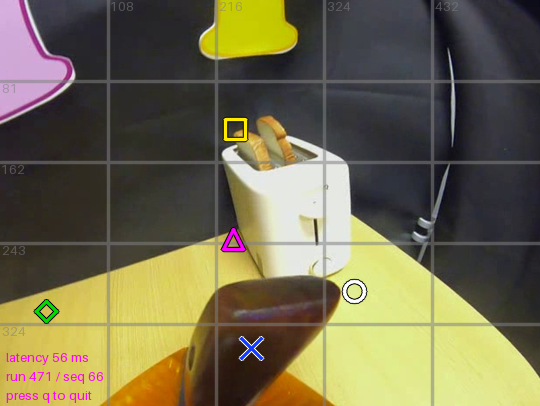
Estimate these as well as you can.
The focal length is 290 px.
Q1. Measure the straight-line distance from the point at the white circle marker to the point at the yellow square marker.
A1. 11.8in.

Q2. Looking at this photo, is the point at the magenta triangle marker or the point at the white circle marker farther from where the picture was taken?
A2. The point at the magenta triangle marker.

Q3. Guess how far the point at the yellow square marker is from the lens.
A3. 15.9in.

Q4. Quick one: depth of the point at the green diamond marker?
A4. 12.9in.

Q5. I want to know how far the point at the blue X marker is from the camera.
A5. 2.2in.

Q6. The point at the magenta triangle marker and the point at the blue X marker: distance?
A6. 16.6in.

